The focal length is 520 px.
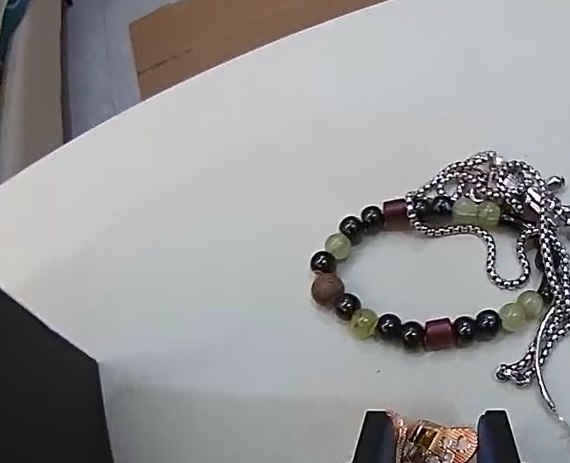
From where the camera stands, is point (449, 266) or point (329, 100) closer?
point (449, 266)

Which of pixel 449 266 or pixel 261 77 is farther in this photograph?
pixel 261 77

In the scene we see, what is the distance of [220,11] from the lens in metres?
1.101

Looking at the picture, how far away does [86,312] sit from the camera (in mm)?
179

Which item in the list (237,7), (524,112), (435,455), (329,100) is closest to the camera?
(435,455)

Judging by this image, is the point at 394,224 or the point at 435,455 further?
the point at 394,224

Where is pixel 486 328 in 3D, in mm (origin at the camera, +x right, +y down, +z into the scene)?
(56, 27, 136)

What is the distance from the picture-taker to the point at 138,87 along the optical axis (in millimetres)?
1016

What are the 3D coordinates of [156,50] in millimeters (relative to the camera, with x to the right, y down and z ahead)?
(-298, -392, 1079)

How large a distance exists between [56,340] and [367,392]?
94 mm

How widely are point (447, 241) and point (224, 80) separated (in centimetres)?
12.7

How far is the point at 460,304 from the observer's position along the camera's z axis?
0.146 m

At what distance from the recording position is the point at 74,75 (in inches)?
44.40

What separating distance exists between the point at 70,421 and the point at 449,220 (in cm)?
13.0

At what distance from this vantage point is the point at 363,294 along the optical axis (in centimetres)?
15.5

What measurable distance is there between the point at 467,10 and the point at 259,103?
105 mm

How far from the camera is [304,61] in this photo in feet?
0.728

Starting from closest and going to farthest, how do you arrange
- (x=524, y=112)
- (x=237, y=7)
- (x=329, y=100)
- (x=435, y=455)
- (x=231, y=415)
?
1. (x=435, y=455)
2. (x=231, y=415)
3. (x=524, y=112)
4. (x=329, y=100)
5. (x=237, y=7)

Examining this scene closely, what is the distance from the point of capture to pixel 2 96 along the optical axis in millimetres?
635

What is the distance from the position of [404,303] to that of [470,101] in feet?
0.289

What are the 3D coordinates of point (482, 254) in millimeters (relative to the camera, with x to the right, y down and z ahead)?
(61, 7, 153)

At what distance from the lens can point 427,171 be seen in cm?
17.4

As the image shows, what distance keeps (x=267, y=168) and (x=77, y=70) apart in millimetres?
1124
